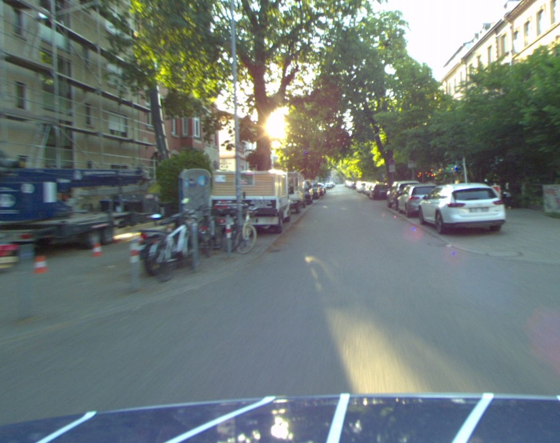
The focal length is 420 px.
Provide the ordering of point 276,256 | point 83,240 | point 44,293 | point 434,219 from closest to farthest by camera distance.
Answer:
point 44,293 → point 276,256 → point 83,240 → point 434,219

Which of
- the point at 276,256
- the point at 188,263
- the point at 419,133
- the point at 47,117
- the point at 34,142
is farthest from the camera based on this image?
the point at 419,133

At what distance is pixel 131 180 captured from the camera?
16.2 meters

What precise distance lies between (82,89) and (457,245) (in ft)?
57.8

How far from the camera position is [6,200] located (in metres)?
9.70

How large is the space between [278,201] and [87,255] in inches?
205

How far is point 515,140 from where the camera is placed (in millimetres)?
17067

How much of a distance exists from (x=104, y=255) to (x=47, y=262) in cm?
126

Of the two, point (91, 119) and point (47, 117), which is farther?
point (91, 119)

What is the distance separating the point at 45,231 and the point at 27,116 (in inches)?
288

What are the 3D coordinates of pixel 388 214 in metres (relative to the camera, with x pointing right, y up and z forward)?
(5.59, 0.37, 20.64)

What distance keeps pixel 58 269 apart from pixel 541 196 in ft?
56.8

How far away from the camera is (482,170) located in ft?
81.2

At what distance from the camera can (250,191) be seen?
43.7 feet

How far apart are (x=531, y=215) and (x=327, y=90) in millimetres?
11603

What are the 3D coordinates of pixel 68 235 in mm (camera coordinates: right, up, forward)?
(-4828, -236, 11027)

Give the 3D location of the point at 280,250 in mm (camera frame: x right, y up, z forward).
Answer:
(139, -754, 11796)

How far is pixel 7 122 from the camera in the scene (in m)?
16.3

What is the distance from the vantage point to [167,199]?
20.3 m

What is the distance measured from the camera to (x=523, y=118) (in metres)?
15.3

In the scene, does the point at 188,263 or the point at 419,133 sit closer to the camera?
the point at 188,263

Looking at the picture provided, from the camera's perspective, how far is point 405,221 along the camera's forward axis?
17.7 meters

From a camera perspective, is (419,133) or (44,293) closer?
(44,293)
